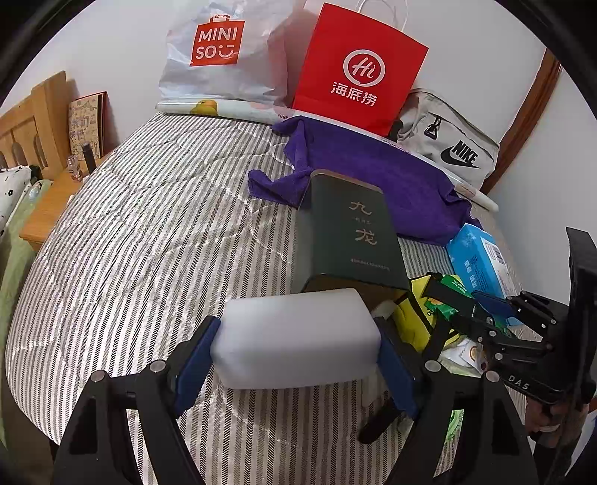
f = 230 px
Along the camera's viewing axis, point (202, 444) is 110 millimeters out.
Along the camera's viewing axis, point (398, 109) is 384 millimeters out.
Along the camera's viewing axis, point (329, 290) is 135 millimeters out.
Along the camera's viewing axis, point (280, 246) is 221 millimeters out.
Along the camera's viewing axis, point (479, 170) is 426 millimeters out.
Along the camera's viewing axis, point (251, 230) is 224 millimeters out.
